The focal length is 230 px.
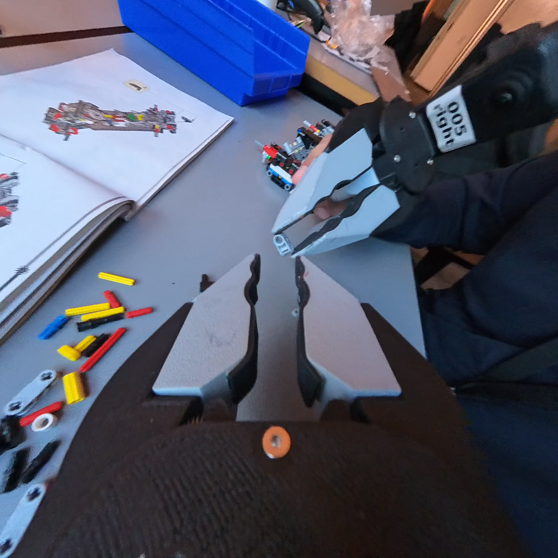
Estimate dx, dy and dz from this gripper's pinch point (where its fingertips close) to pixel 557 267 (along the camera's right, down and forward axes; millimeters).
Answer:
(252, 5, 59)

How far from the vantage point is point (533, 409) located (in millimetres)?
189

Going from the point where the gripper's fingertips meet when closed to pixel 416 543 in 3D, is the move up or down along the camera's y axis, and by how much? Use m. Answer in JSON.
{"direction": "down", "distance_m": 0.058}

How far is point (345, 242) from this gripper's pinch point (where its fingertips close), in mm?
53

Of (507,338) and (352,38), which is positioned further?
(352,38)

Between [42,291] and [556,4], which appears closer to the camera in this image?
[42,291]

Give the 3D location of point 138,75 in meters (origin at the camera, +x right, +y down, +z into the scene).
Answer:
(-0.205, -0.297, 0.341)

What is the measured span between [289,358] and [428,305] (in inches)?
9.78

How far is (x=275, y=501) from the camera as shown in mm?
42

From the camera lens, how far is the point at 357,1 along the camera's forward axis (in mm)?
700

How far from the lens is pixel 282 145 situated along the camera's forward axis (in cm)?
39.6

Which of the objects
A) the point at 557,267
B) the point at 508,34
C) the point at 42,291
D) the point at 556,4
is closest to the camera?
the point at 42,291

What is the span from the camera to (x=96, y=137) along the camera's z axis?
244mm

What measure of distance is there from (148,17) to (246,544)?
63.0cm

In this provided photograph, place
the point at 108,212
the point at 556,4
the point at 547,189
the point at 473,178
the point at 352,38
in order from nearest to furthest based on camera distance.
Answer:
the point at 108,212 < the point at 547,189 < the point at 473,178 < the point at 352,38 < the point at 556,4

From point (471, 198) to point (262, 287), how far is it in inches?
13.51

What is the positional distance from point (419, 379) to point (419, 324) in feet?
0.823

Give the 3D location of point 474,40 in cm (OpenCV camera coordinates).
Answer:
(350.0, -427.7, 419.9)

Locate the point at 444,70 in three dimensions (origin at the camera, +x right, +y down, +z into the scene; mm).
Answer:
(3213, -4041, 4537)

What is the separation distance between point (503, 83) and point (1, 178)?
0.335m

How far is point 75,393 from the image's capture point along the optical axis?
0.131m

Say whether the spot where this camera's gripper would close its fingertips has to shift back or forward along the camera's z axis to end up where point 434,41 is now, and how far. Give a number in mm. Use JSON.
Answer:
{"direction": "forward", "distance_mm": 4244}

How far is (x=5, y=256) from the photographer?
0.143 m

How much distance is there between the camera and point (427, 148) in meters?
0.194

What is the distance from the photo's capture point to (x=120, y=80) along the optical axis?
12.42 inches

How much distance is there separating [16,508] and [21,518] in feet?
0.036

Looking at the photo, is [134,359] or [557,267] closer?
[134,359]
